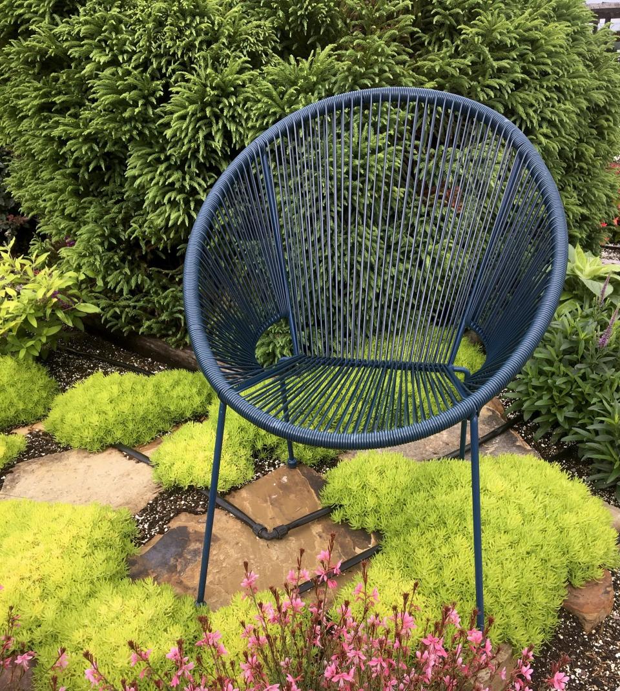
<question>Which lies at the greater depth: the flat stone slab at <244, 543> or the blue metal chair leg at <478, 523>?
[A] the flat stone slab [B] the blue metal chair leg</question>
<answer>[A]</answer>
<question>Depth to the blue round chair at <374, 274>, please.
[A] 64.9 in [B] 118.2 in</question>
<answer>[A]</answer>
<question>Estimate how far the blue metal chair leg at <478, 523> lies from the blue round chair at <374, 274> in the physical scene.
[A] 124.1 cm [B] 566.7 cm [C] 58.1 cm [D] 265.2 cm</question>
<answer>[C]</answer>
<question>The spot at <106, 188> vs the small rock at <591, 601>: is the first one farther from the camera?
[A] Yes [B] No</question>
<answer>[A]</answer>
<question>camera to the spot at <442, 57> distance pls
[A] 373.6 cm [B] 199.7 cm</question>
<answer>[B]</answer>
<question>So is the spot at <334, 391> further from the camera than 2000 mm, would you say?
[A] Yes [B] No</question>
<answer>[B]</answer>
